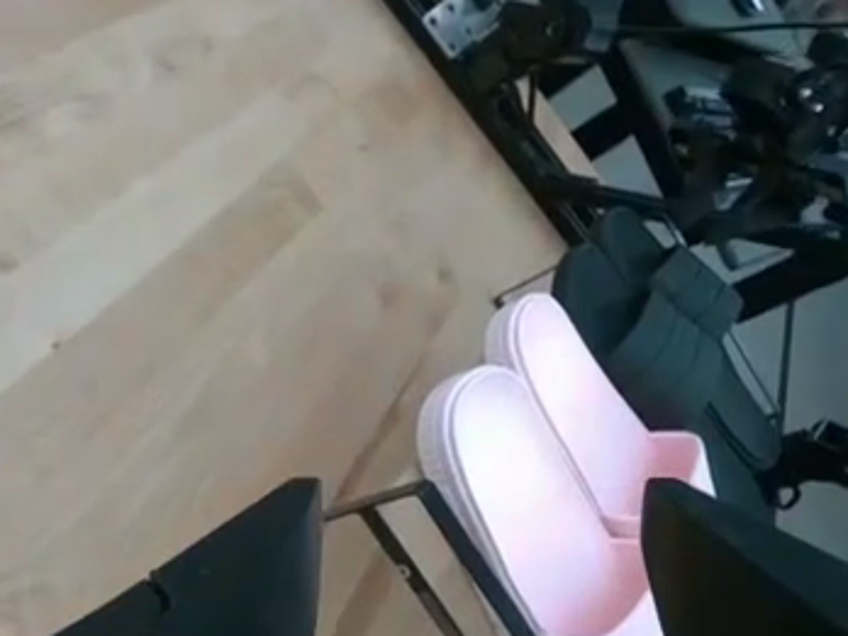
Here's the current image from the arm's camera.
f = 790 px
Is the gripper currently to the right of the pink slides @ 573,498, so that it must move left?
A. No B. Yes
A
What is the projected distance from the fingertips to the pink slides @ 573,498 along the approach direction?
A. 2.4 inches B. 4.0 inches C. 11.0 inches D. 6.6 inches
C
